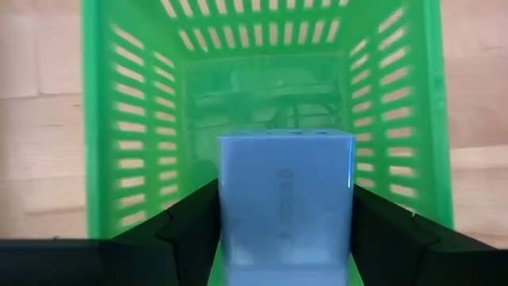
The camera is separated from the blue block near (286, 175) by 3.2 in.
